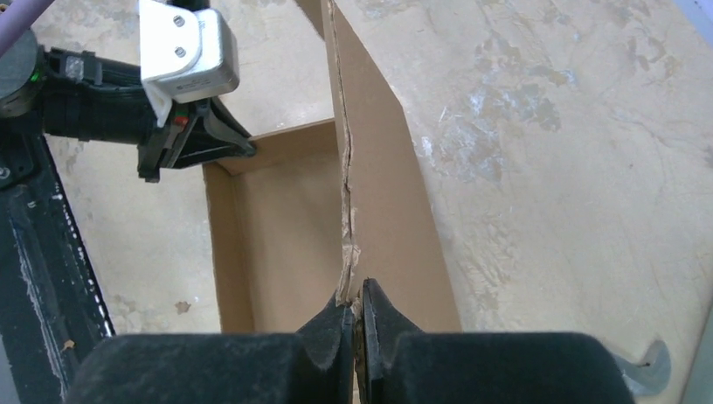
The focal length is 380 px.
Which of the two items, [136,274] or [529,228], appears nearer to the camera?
[529,228]

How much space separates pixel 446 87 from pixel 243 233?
0.896 ft

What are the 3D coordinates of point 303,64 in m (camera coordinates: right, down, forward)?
(-0.061, -0.158, 0.440)

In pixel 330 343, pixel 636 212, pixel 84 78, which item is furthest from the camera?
pixel 636 212

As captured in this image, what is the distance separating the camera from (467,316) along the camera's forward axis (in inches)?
14.53

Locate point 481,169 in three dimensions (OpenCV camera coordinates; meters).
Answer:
(0.131, -0.034, 0.394)

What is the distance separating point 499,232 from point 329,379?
0.368m

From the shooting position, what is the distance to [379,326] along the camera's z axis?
3.57 inches

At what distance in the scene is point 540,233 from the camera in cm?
37.5

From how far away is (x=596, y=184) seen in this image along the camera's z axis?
0.378 meters

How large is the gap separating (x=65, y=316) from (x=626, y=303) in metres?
0.581

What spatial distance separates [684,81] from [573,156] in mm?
142

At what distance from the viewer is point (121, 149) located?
44.9cm

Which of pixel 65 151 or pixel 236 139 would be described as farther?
pixel 65 151

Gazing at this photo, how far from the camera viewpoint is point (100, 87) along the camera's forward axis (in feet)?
0.813

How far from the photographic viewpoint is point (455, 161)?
0.399m

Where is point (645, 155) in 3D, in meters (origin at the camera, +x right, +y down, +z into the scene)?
(0.295, -0.048, 0.377)

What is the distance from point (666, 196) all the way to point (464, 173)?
0.200 meters

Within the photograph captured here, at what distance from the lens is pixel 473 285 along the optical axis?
1.226 ft

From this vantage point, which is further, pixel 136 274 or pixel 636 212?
pixel 136 274

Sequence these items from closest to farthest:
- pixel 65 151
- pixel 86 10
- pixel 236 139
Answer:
pixel 236 139 → pixel 65 151 → pixel 86 10

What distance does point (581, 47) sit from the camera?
406 mm

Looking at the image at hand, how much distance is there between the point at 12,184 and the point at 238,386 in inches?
22.47
